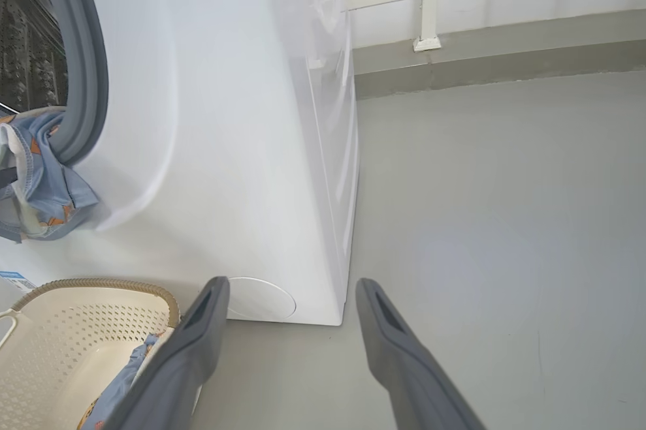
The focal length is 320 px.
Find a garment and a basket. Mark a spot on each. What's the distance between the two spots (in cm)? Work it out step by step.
Garment: pixel (42, 183), depth ≈ 31.1 cm
Basket: pixel (93, 284), depth ≈ 44.3 cm
Offset across the image ≈ 12.6 cm
Depth offset = 44.3 - 31.1 = 13.2 cm
Total distance = √(offset across the image² + depth offset²) = √(12.6² + 13.2²) = 18.2 cm
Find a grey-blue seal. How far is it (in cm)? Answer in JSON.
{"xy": [91, 77], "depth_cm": 25.1}
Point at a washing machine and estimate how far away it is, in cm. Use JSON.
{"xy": [243, 162], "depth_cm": 25.9}
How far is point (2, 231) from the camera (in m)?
0.357
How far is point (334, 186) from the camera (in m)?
0.343
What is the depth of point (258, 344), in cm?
46.3
